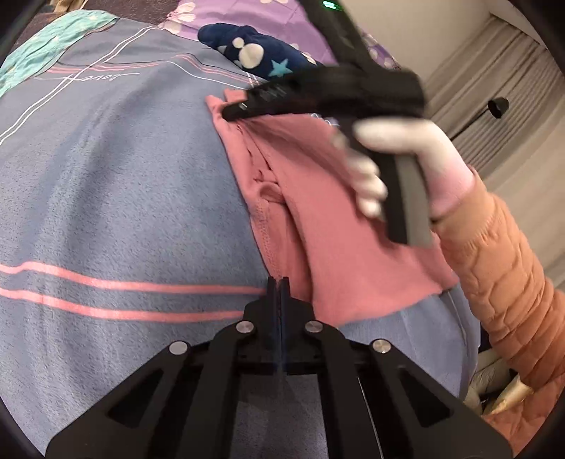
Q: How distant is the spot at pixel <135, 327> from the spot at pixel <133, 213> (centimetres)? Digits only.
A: 5.9
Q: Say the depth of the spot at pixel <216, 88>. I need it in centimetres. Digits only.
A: 22.1
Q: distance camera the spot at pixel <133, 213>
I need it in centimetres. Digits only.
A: 9.6
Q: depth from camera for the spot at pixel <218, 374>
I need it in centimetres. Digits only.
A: 5.3
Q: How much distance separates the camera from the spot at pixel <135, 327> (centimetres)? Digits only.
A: 7.1
